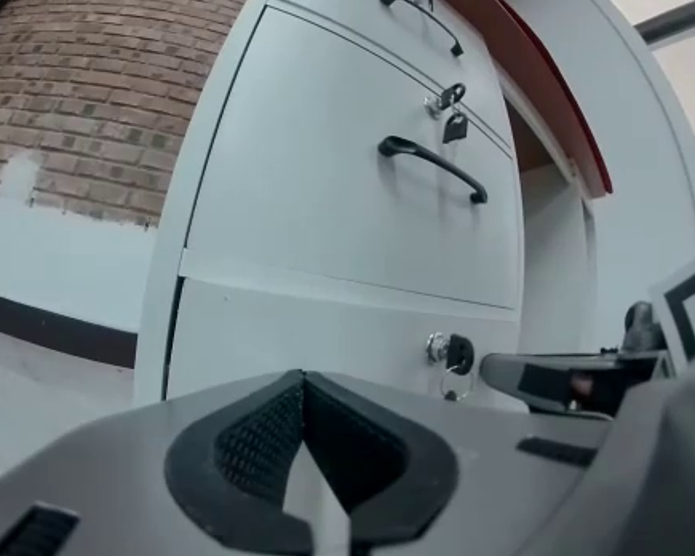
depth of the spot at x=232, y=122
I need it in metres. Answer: 0.092 m
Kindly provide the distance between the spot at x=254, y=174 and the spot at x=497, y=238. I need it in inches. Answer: 8.7 in
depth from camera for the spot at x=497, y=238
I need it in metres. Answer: 0.218 m
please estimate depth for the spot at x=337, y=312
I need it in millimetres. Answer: 125 mm
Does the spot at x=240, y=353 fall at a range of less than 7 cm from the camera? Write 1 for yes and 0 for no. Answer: 0
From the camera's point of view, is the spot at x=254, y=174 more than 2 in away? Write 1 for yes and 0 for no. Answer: 1
